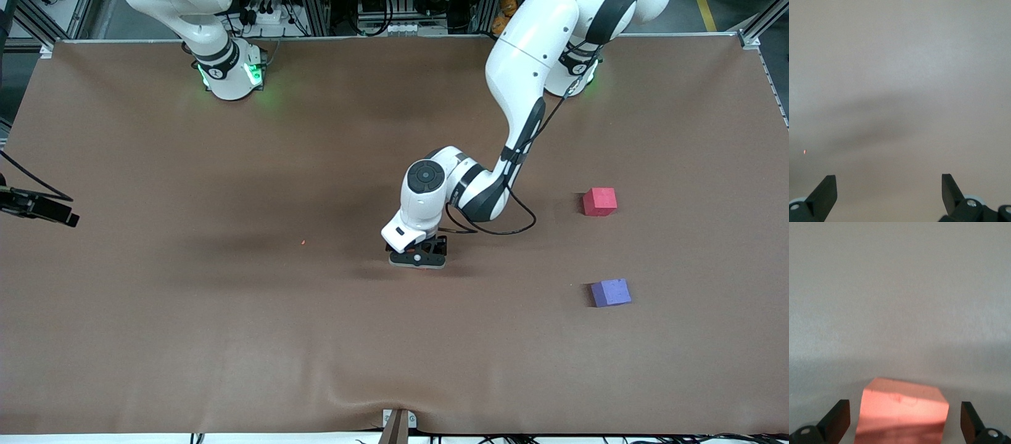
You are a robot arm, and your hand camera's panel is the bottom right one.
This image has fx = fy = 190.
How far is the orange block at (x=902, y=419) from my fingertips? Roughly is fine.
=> 0.04m from the fingertips.
